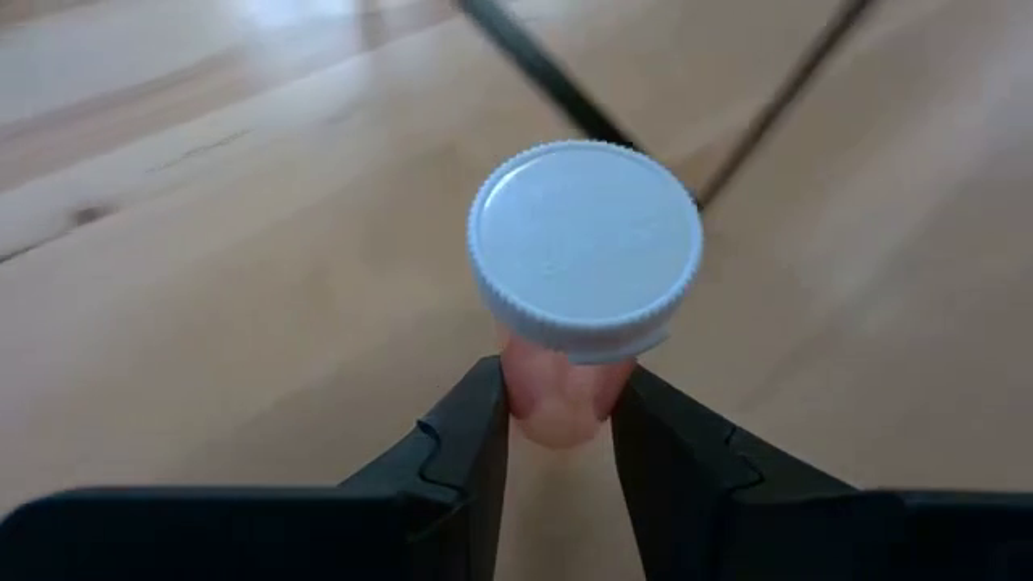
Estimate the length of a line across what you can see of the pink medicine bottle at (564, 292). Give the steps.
True size ~ 2.3 cm
Endpoints: (492, 313), (699, 256)
Size in the image = sqrt((699 - 492)**2 + (313 - 256)**2) = 215 px
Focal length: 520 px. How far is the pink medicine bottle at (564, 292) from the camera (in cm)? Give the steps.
Distance from the camera = focal length * true size / size in the image = 520 * 2.3 / 215 = 5.6 cm
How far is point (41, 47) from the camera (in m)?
0.150
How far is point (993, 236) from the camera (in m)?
0.166
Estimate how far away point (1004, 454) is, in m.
0.134
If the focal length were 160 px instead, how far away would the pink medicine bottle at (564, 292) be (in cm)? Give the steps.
Distance from the camera = focal length * true size / size in the image = 160 * 2.3 / 215 = 1.7 cm
